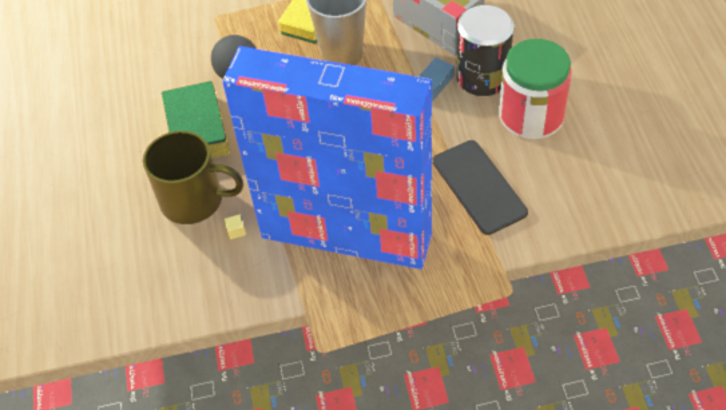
Input: Of the two, the box @ <334, 154> and the mug @ <181, 163>, which is closest to the camera?
Output: box
Input: Camera distance of the jar @ <535, 88> (feet)? Digits only.
Output: 4.0
Input: Tell me the distance from the viewpoint to the sponge @ <197, 114>. Give it in feet. Digits only.
Output: 4.3
Input: What's the range from the camera to the spot at <313, 3> (feet)? Digits only.
Output: 4.4
Input: Compute the norm of the vector from the spot at <666, 222> to the box @ <334, 154>. Give it in feet. Digits only.
Output: 1.5
